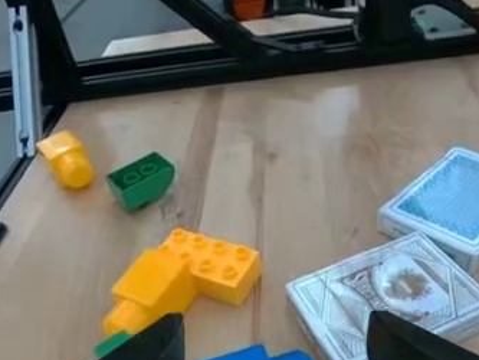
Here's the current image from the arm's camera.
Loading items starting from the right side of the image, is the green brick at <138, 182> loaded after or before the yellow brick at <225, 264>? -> After.
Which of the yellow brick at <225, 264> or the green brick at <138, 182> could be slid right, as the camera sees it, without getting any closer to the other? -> The yellow brick.
